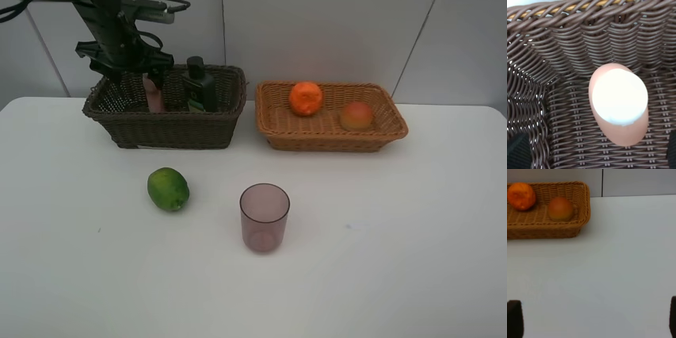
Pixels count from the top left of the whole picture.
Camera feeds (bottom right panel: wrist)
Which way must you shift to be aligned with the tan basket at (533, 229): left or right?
left
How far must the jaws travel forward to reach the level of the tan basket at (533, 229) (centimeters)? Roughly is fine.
32
